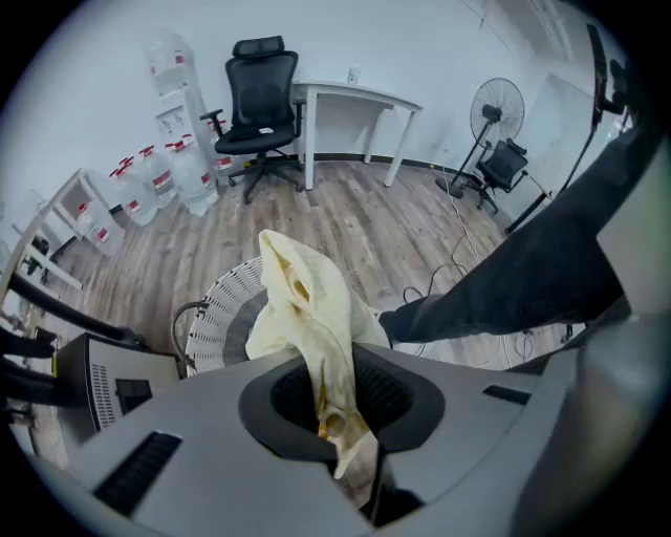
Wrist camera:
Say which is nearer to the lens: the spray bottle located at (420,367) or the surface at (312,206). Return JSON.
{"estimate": null}
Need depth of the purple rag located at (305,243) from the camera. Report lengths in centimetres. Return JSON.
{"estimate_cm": null}
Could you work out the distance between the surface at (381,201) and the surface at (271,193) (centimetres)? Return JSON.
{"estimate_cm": 91.9}
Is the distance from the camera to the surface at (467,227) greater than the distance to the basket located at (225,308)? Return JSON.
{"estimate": true}
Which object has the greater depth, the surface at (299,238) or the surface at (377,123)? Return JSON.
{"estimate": "surface at (377,123)"}
